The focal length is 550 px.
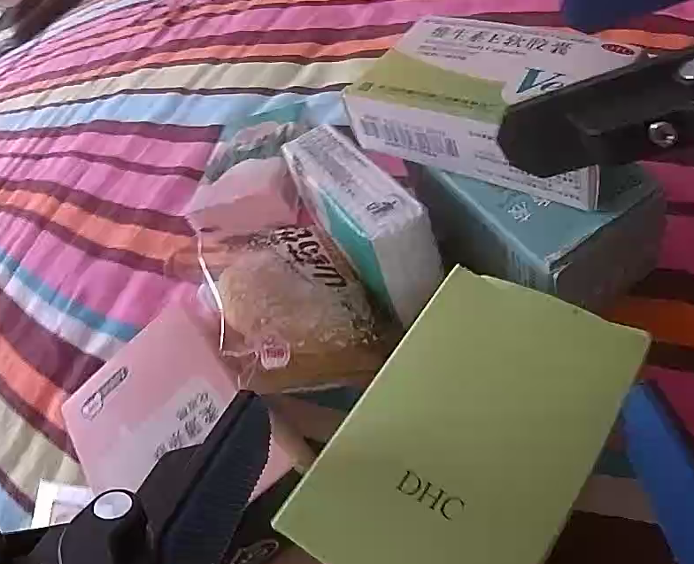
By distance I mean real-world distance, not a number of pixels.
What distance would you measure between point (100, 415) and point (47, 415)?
0.105m

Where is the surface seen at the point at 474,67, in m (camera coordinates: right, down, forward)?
(0.037, -0.065, 0.153)

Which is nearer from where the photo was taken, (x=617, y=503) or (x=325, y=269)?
(x=617, y=503)

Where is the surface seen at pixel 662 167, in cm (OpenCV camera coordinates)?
(12.7, -4.7, 19.2)

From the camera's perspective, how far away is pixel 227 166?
261mm

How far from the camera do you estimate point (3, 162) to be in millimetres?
491

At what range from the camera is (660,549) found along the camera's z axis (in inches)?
4.79

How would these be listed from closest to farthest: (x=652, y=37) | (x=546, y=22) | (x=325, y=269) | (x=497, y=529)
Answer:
(x=497, y=529) < (x=325, y=269) < (x=652, y=37) < (x=546, y=22)

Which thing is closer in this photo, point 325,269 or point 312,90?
point 325,269

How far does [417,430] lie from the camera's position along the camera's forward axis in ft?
0.389

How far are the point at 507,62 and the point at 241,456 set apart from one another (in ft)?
0.426

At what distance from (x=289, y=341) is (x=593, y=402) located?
8.7 cm

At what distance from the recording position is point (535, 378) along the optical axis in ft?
0.388

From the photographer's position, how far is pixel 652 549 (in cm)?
12.3

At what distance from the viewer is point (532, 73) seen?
14.2 centimetres

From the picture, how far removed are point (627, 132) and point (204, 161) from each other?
0.266m

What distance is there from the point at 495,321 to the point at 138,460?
0.110 m

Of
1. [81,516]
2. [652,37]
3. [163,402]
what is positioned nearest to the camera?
[81,516]

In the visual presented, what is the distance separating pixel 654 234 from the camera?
5.88 inches

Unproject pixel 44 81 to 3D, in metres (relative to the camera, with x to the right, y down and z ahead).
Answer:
(-0.415, -0.254, 0.614)

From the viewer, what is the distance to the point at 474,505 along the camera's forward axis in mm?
107

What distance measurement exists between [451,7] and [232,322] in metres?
0.272

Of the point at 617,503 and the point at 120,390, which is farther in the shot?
the point at 120,390
